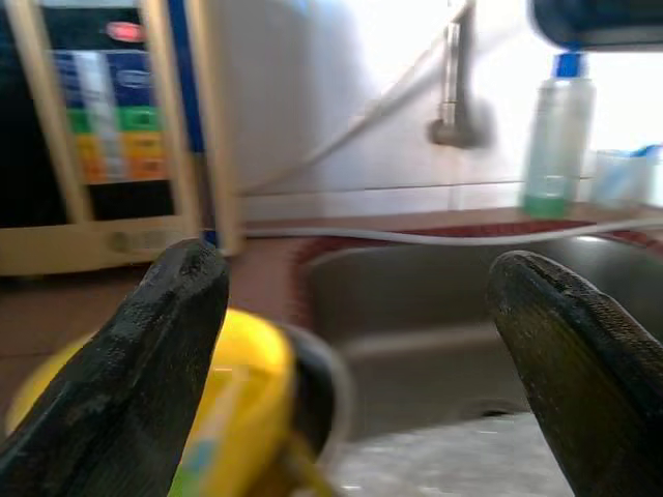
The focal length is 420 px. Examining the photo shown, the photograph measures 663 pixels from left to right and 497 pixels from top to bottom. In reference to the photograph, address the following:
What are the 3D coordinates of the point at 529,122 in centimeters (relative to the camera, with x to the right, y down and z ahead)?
(26.7, -16.6, 56.4)

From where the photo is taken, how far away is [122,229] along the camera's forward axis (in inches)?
14.14

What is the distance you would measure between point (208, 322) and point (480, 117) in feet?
1.793

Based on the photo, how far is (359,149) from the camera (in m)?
0.539

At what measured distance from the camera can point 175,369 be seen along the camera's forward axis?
0.071m

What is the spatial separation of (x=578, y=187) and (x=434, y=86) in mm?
264

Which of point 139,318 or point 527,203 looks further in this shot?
point 527,203

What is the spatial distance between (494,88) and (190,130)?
0.398 metres

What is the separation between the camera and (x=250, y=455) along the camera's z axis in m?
0.157

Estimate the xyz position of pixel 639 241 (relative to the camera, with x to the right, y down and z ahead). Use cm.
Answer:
(35.8, -0.3, 48.2)

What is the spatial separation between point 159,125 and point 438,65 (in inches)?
13.72

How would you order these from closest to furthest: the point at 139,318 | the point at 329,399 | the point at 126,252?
the point at 139,318 < the point at 329,399 < the point at 126,252

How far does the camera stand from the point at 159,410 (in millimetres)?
66

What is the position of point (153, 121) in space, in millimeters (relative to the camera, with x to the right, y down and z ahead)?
(-146, -100, 335)

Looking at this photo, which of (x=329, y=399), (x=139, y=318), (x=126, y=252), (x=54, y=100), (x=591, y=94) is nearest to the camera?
(x=139, y=318)

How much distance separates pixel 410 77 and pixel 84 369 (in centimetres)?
52.8

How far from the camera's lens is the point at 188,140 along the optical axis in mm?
347

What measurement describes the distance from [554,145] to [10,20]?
55.3 centimetres

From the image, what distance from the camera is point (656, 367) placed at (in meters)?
0.060

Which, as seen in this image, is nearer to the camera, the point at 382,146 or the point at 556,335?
the point at 556,335

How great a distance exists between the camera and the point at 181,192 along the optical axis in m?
0.360

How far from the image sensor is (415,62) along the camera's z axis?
511 millimetres

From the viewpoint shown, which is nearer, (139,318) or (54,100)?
(139,318)
